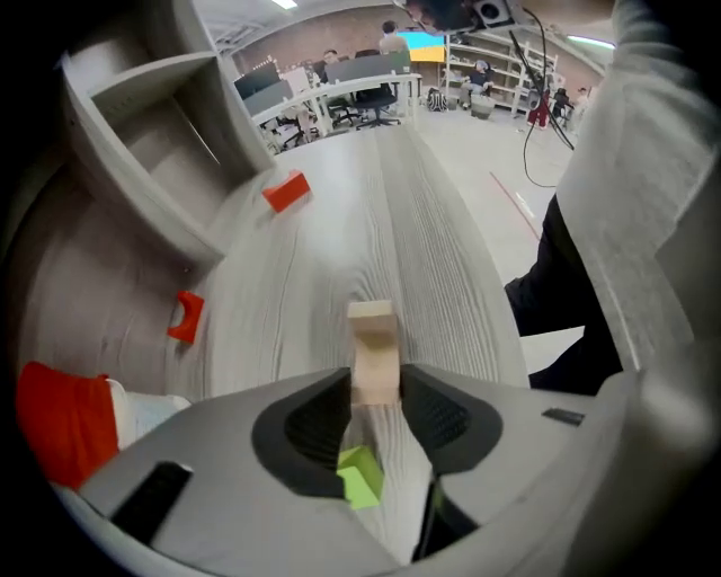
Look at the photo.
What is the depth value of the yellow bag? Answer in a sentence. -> This photo doesn't show any yellow bag.
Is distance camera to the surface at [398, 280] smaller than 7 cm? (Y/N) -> N.
